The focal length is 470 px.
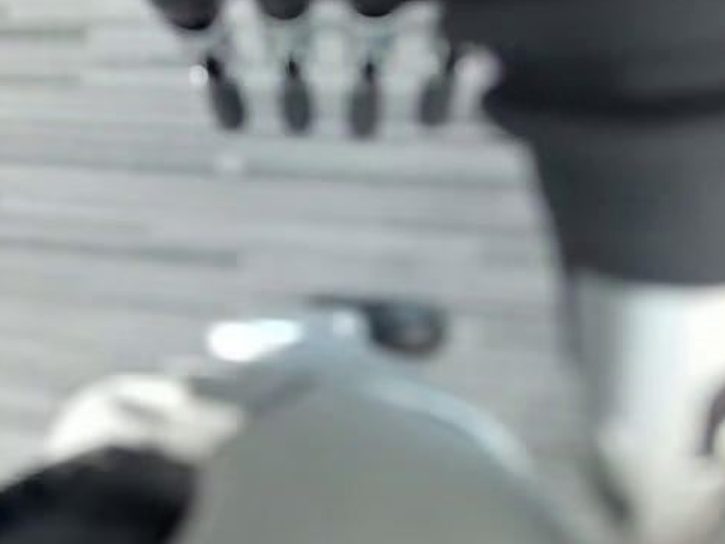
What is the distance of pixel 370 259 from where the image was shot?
0.609 metres

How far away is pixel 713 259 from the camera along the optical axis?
0.403 feet

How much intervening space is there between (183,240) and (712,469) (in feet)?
1.951

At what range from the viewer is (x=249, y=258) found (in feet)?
2.033

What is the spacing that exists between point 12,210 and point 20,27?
0.836 feet

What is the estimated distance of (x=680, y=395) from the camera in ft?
0.546

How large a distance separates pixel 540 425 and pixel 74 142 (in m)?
0.731

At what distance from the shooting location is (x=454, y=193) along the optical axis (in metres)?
0.595

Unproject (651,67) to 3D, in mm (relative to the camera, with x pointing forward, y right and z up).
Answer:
(93, 55, 39)

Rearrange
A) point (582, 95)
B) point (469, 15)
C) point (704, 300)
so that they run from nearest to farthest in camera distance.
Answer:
1. point (469, 15)
2. point (582, 95)
3. point (704, 300)

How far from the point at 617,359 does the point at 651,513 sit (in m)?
0.098

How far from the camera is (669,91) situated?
0.096 meters

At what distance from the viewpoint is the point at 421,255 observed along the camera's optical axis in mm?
603

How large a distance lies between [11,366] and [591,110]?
82.1 cm

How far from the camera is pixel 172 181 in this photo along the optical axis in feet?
2.087

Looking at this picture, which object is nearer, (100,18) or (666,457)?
(666,457)

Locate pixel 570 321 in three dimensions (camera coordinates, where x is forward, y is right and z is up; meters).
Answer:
(0.170, 0.073, -0.018)

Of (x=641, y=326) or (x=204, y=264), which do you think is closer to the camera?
(x=641, y=326)

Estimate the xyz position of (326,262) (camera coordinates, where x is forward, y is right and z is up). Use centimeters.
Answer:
(61.5, -4.8, 1.2)

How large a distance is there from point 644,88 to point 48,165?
754 mm

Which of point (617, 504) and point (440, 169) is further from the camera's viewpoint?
point (440, 169)

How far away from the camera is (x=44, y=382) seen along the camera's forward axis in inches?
26.43

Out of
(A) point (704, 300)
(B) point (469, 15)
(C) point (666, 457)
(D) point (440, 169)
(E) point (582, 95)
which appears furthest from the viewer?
(D) point (440, 169)
